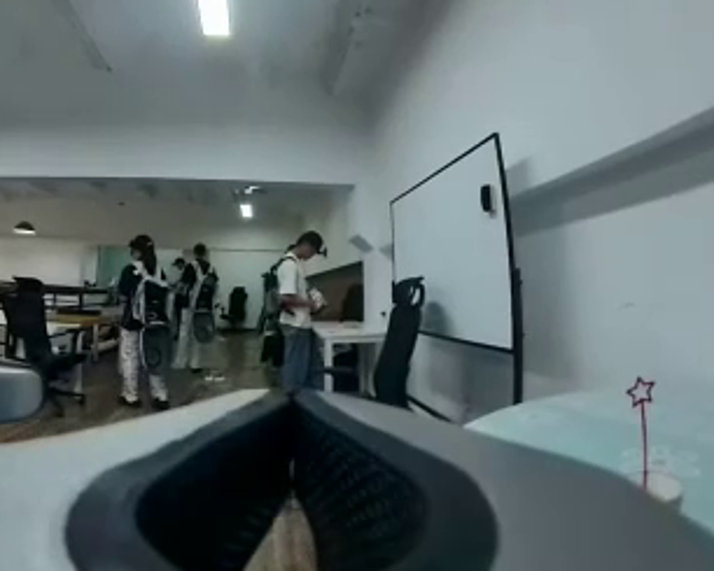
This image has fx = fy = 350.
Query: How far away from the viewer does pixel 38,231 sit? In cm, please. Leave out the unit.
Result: 414.4
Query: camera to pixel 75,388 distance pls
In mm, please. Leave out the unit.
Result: 2757
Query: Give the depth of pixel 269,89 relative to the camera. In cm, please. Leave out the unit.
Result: 323.8
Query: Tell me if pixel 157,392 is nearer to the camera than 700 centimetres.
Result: Yep
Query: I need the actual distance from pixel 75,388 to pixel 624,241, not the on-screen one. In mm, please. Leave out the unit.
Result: 4111
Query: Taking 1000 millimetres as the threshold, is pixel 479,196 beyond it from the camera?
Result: Yep
